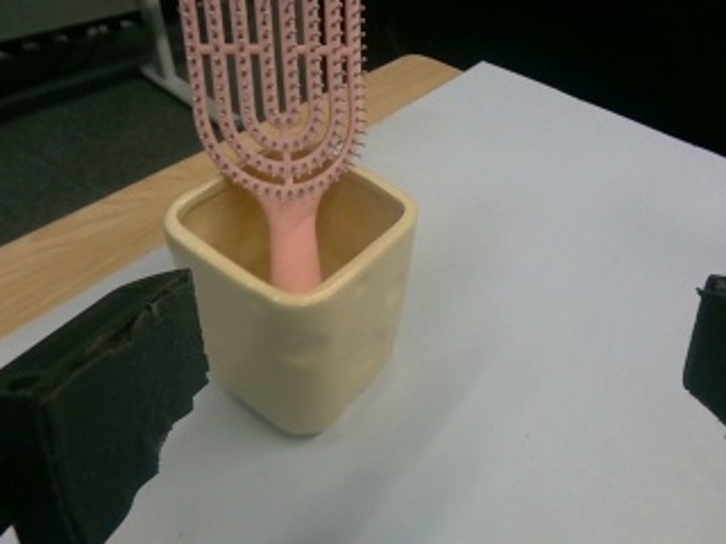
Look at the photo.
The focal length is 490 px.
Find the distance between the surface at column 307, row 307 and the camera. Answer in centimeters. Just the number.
17.1
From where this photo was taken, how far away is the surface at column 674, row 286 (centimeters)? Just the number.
33.6
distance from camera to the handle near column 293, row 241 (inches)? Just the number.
8.4
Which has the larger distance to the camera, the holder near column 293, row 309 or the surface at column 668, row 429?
surface at column 668, row 429
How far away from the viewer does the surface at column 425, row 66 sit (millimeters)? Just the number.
576
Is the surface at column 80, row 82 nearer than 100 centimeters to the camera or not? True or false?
false
